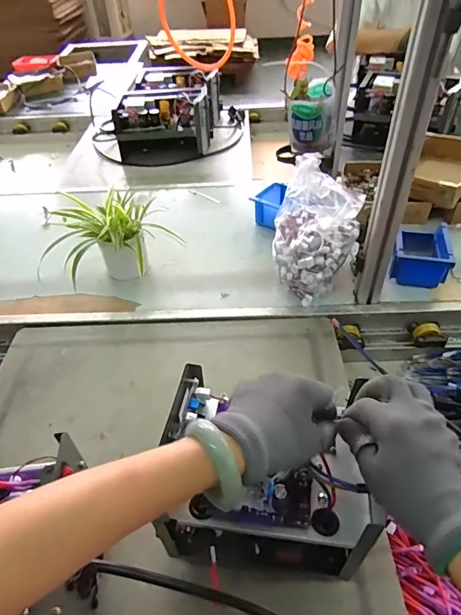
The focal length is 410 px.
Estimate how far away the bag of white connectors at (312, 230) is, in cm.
77.3
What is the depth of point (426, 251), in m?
0.776
